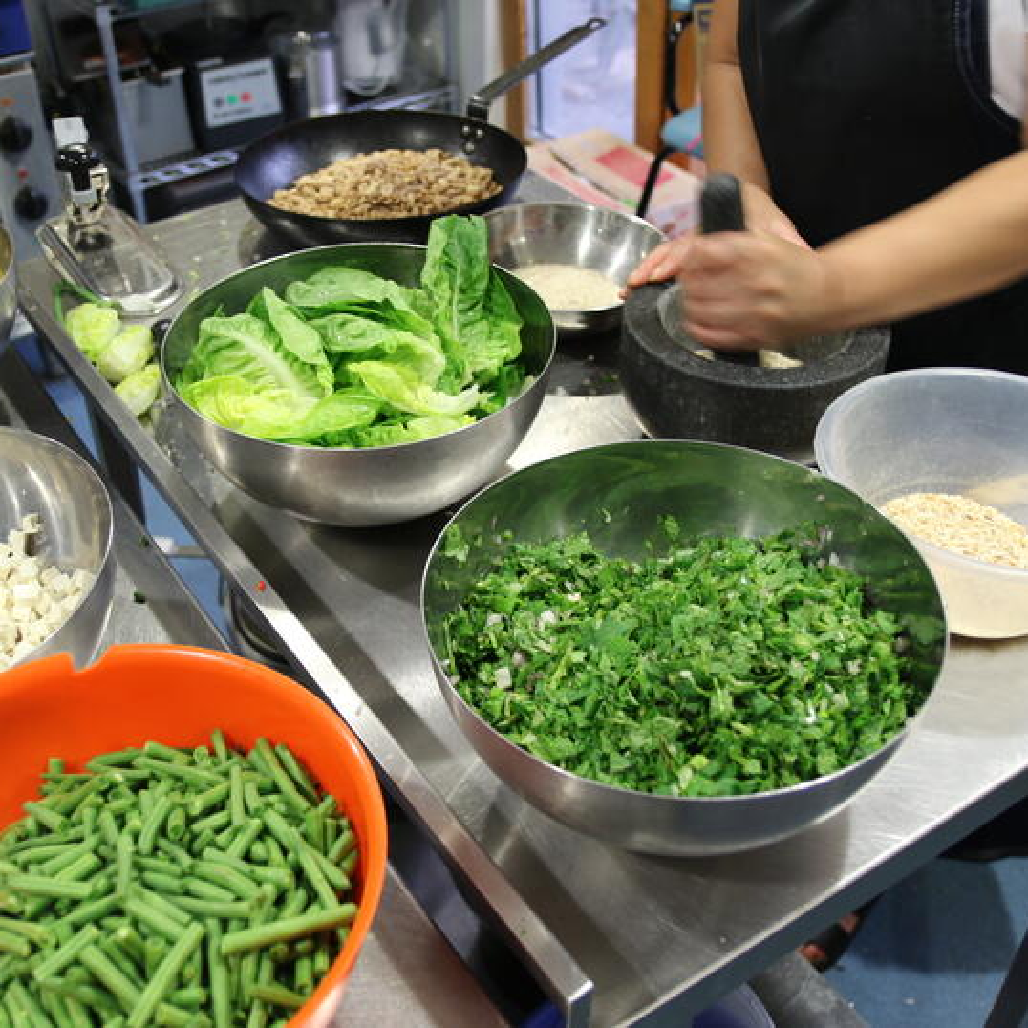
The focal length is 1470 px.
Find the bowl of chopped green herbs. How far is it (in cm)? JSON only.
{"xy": [679, 641], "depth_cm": 90.9}
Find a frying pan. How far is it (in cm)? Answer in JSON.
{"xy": [388, 132], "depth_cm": 160.4}
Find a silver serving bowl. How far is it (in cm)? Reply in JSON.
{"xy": [621, 530], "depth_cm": 106.8}
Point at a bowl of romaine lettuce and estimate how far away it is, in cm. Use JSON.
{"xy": [358, 377], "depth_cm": 111.8}
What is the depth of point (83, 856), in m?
0.858
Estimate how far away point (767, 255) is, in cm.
106.4
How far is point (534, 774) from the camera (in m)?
0.840
